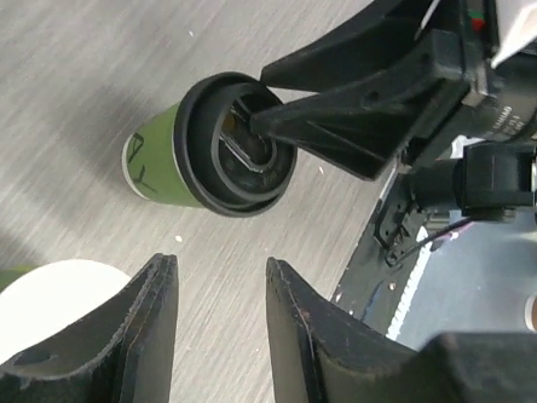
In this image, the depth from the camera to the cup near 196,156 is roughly 26.8 cm.
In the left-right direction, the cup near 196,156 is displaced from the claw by 1.5 cm to the left.
